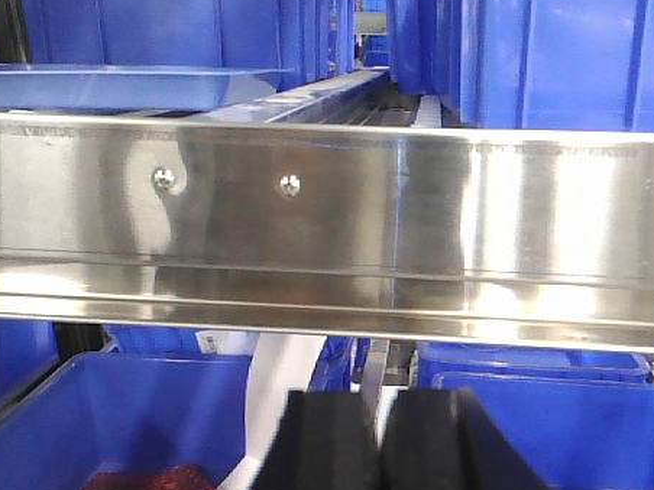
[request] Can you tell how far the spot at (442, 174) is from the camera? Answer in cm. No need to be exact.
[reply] Approx. 31 cm.
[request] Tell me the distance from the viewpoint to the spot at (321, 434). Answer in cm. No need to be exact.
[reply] Approx. 10 cm.
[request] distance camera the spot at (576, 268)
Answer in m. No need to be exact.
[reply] Approx. 0.32 m.
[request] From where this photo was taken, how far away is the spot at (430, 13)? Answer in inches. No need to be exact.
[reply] Approx. 33 in.
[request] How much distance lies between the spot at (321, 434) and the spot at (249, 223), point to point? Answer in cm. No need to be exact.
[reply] Approx. 24 cm.
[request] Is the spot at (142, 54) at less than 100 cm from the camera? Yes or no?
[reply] Yes.
